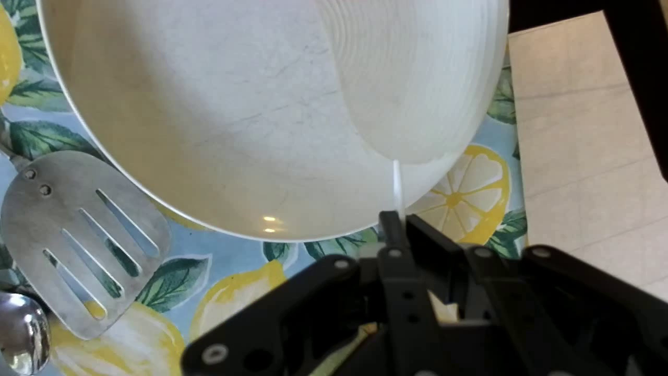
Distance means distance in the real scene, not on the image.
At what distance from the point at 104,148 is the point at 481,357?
17.9 centimetres

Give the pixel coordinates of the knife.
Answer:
(398, 183)

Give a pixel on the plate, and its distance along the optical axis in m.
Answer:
(235, 131), 0.211 m

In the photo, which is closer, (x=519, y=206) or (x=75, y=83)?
(x=75, y=83)

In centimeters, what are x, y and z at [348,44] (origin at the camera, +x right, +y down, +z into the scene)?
(0.6, -8.1, 21.2)

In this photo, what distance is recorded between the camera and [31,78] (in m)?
0.195

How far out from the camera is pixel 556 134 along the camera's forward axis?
3.689ft

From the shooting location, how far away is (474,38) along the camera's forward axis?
208mm

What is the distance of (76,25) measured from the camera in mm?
175

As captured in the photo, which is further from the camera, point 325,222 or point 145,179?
point 325,222

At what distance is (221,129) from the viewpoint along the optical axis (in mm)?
209

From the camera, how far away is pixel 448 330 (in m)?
0.095

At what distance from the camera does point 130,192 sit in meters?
0.202

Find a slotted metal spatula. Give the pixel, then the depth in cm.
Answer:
[86, 235], 19.9 cm

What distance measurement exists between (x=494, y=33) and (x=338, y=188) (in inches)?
4.66

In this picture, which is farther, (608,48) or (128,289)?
(608,48)

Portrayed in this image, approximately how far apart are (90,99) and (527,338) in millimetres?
198

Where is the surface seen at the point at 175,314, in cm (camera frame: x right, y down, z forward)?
(-10.2, 7.8, 24.0)

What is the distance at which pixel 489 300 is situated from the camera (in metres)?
0.098

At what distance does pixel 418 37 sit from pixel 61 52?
0.176 metres
